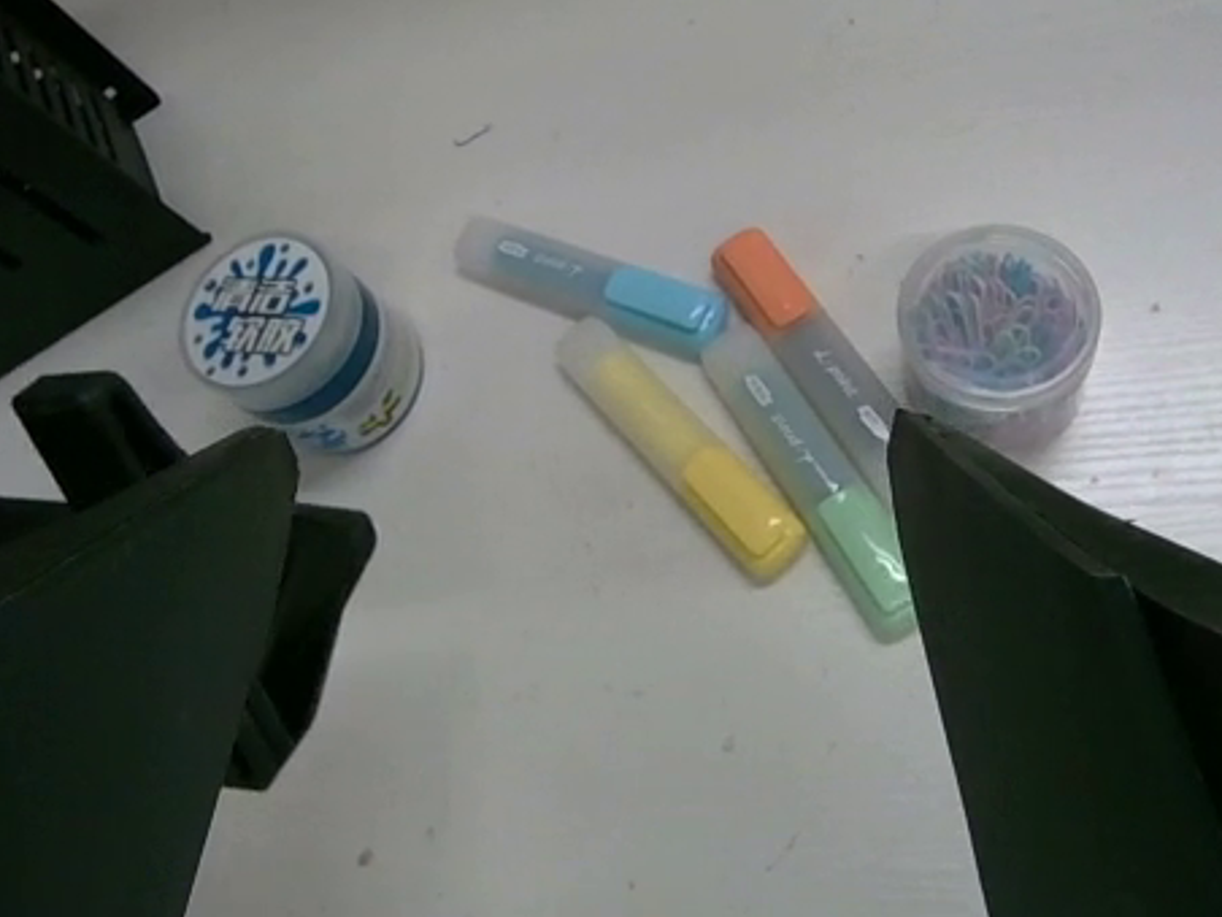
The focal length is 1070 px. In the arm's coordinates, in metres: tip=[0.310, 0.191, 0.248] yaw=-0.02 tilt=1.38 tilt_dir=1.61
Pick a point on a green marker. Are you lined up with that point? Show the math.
Green marker: at (798, 453)
Spot straight below the gripper: (823, 692)
Error right in the picture ≈ 0.000 m
Error up in the picture ≈ 0.075 m
Picture right, in the arm's axes = (cos(yaw), sin(yaw)) = (cos(-0.02), sin(-0.02)) = (1.000, -0.020)
Picture up, in the arm's axes = (-sin(yaw), cos(yaw)) = (0.020, 1.000)
Move = error right × picture right + error up × picture up = 0.000 × (1.000, -0.020) + 0.075 × (0.020, 1.000) = (0.002, 0.075) m
New position = tip + move = (0.310, 0.191) + (0.002, 0.075) = (0.312, 0.266) m
Distance to move = √(0.002² + 0.075²) = 0.075 m
Lined up (within 0.02 m)? 0.075 ≥ 0.02, so no
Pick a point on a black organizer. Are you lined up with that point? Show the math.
Black organizer: at (1, 215)
Spot straight below the gripper: (823, 692)
Error right in the picture ≈ -0.300 m
Error up in the picture ≈ 0.184 m
Picture right, in the arm's axes = (cos(yaw), sin(yaw)) = (cos(-0.02), sin(-0.02)) = (1.000, -0.020)
Picture up, in the arm's axes = (-sin(yaw), cos(yaw)) = (0.020, 1.000)
Move = error right × picture right + error up × picture up = -0.300 × (1.000, -0.020) + 0.184 × (0.020, 1.000) = (-0.296, 0.190) m
New position = tip + move = (0.310, 0.191) + (-0.296, 0.190) = (0.014, 0.381) m
Distance to move = √((-0.296)² + 0.190²) = 0.352 m
Lined up (within 0.02 m)? 0.352 ≥ 0.02, so no
